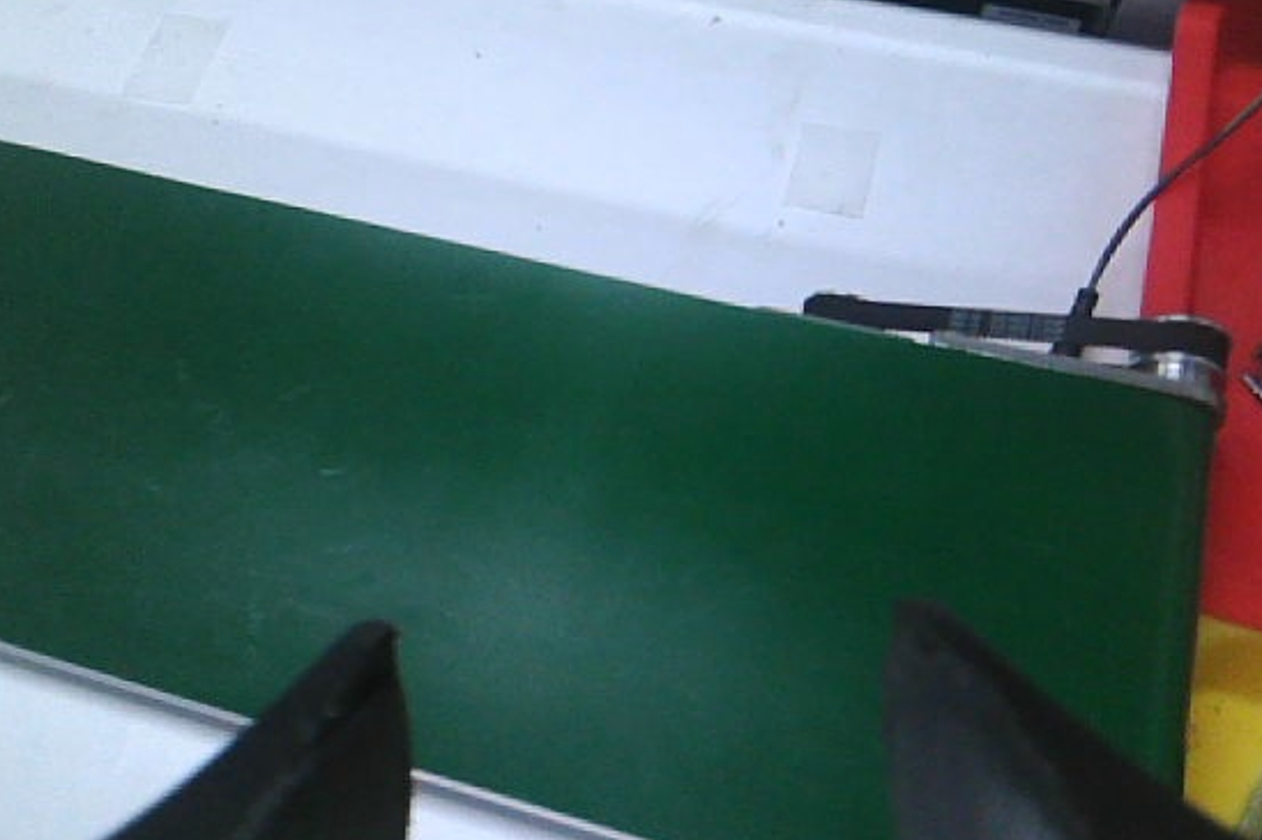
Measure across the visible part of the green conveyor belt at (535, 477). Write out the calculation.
Real span ≈ 14.3 cm
Edges: (470, 781), (579, 275)
Span in pixels = √((579 - 470)² + (781 - 275)²) = 518 px
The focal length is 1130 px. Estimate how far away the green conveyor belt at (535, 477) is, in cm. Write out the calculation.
Distance = focal length × real span / span in pixels = 1130 × 14.3 / 518 = 31.2 cm
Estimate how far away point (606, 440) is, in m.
0.310
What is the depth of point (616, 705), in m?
0.279
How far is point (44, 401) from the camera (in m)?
0.326
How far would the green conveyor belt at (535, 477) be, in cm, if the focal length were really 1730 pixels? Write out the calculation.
Distance = focal length × real span / span in pixels = 1730 × 14.3 / 518 = 47.8 cm
